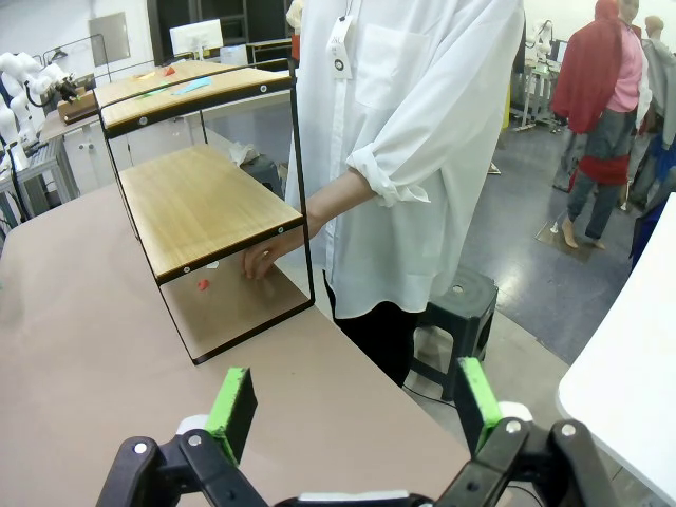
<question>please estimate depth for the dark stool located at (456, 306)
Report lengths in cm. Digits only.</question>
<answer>117.8</answer>
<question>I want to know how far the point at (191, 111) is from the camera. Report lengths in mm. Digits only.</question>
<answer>336</answer>
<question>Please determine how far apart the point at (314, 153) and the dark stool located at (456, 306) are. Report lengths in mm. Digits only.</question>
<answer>742</answer>
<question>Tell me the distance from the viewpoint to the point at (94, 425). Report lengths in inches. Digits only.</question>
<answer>16.1</answer>
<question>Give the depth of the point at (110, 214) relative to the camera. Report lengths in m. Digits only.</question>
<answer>0.850</answer>
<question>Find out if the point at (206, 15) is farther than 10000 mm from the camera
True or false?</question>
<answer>false</answer>
